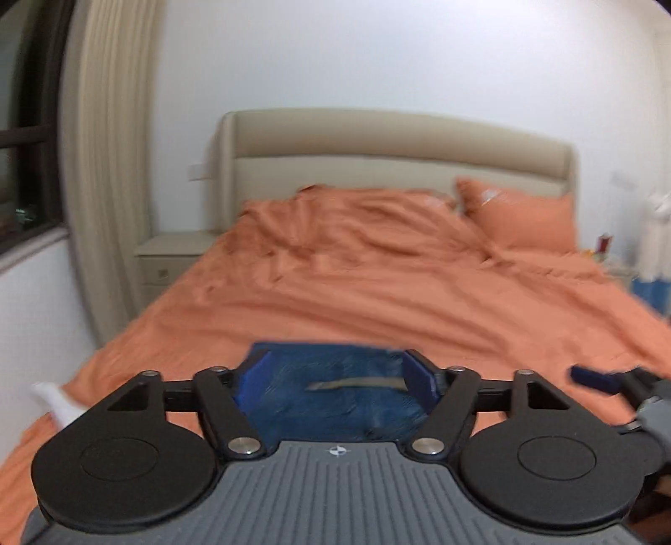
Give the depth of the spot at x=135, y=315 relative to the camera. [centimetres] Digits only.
121

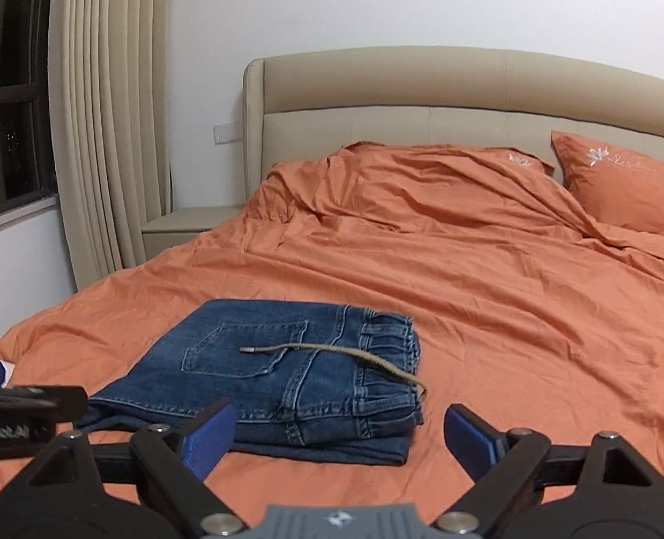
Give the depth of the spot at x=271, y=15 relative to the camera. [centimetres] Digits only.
138

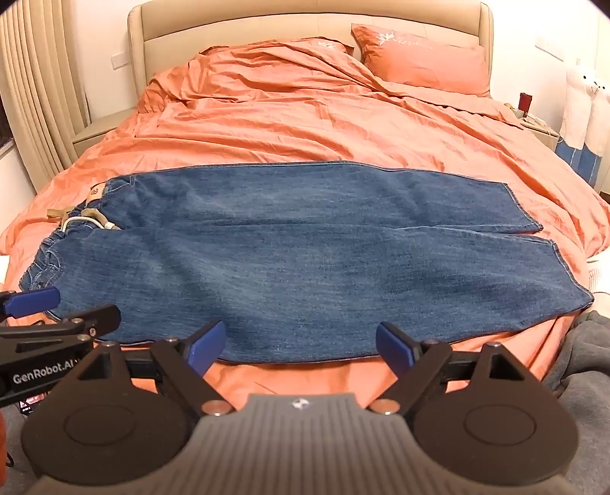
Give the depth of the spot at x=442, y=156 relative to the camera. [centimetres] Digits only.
57

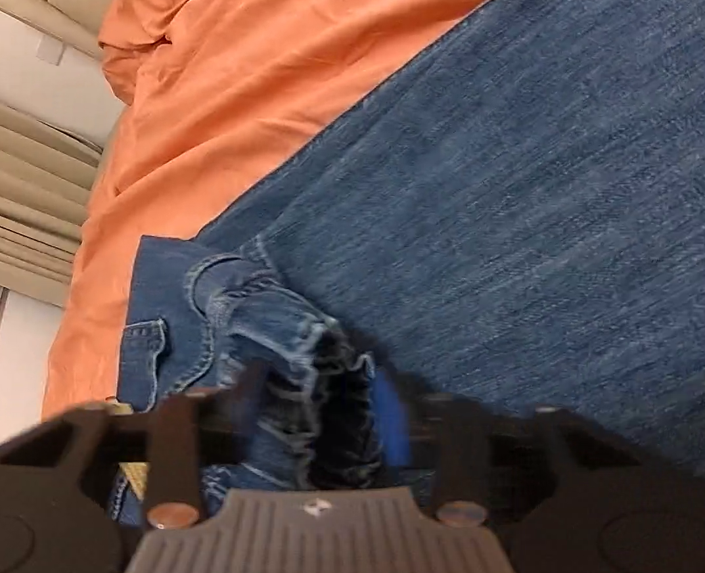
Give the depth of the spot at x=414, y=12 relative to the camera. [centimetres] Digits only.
23

